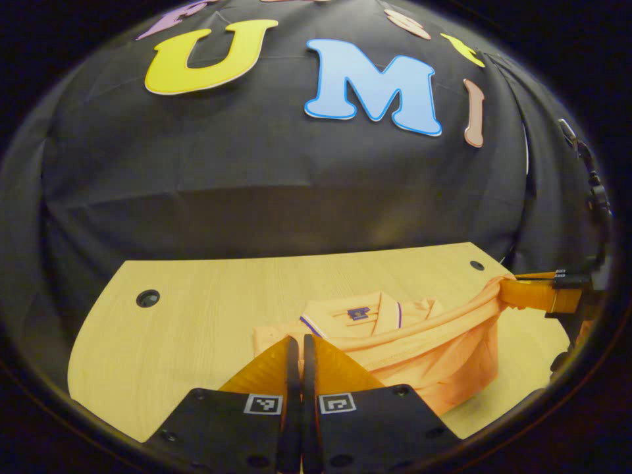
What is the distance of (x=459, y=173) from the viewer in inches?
20.66

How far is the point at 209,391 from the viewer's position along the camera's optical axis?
0.06 m

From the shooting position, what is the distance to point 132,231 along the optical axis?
15.75 inches

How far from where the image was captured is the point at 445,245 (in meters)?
0.63

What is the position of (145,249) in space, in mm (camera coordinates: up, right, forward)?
(-37, -459, 431)

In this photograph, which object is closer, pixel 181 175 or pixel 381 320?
pixel 381 320

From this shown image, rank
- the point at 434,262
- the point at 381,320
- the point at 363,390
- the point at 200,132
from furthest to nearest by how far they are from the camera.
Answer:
1. the point at 434,262
2. the point at 200,132
3. the point at 381,320
4. the point at 363,390

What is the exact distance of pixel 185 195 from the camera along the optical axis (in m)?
0.41

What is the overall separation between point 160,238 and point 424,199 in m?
0.72

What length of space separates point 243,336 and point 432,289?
40.7 centimetres

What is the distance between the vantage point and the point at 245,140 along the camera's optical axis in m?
0.39

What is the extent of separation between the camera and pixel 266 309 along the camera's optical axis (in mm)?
341

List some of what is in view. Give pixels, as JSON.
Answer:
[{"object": "shirt", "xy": [405, 343]}]

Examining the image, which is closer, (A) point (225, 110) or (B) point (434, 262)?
(A) point (225, 110)

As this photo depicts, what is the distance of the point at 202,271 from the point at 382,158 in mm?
514

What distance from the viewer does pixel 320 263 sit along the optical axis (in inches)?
19.24

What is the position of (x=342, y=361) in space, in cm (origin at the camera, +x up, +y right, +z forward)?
(-8.1, 1.7, 10.1)
